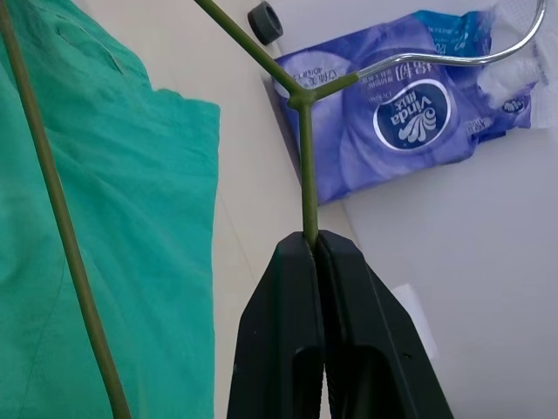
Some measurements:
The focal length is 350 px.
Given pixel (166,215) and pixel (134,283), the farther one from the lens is pixel (166,215).
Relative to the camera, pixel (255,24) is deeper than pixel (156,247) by 13.8 in.
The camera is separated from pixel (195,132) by 12.4 in.
